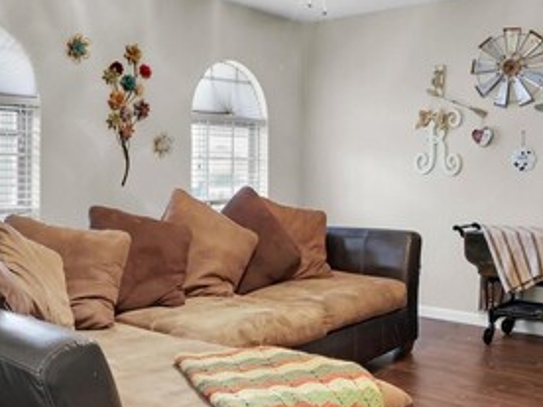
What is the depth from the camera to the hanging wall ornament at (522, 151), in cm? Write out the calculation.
Edges: (520, 131), (536, 166)
Physical span across the line of sight ≈ 26.9 cm
Span in the image = sqrt((536 - 520)^2 + (166 - 131)^2) = 38 px
Focal length ≈ 680 px
Depth = focal length * physical span / span in the image = 680 * 26.9 / 38 = 481.4 cm
